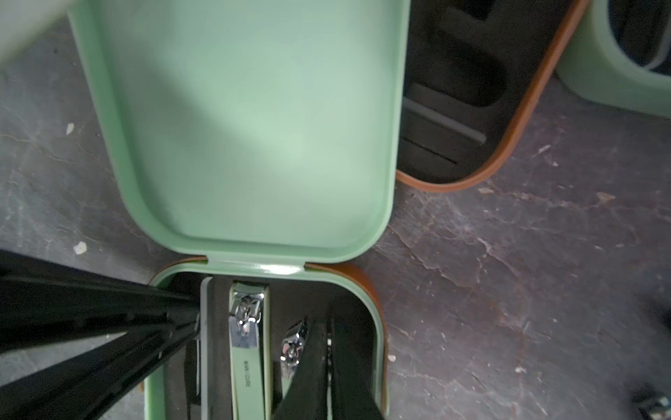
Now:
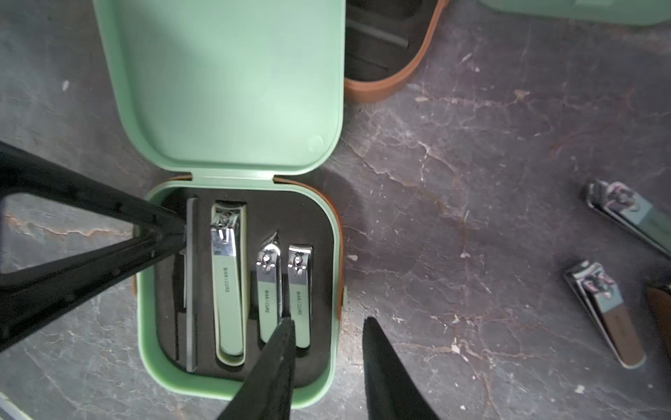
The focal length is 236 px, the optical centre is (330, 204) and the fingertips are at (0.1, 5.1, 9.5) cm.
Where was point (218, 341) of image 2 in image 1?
out of view
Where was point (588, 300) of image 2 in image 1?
out of view
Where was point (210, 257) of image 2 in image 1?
[227, 346]
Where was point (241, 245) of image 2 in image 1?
[264, 332]
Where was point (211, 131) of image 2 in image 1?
[232, 207]
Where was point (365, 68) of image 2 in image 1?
[428, 158]
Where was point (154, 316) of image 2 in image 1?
[163, 408]
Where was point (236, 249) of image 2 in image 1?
[258, 337]
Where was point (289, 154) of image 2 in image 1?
[325, 239]
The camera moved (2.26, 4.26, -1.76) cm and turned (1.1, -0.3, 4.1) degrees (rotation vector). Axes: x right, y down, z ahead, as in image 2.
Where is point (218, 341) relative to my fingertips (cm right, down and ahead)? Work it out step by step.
In image 1: out of view, so can't triangulate
Depth ≈ 13.1 cm
Right of the camera ≈ -6.2 cm
Down from the camera ≈ 7.1 cm
Offset = (right, down, depth) - fingertips = (-6.2, 7.1, 13.1) - (0.1, 5.1, 9.5) = (-6.3, 2.0, 3.6) cm
If I closed now, would that point be between the fingertips? no
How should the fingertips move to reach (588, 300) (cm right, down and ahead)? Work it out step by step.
In image 1: out of view, so can't triangulate
Depth ≈ 11.5 cm
Right of the camera ≈ 12.6 cm
Down from the camera ≈ 4.4 cm
Offset = (right, down, depth) - fingertips = (12.6, 4.4, 11.5) - (0.1, 5.1, 9.5) = (12.5, -0.7, 2.0) cm
If I closed now, would that point be between the fingertips? no
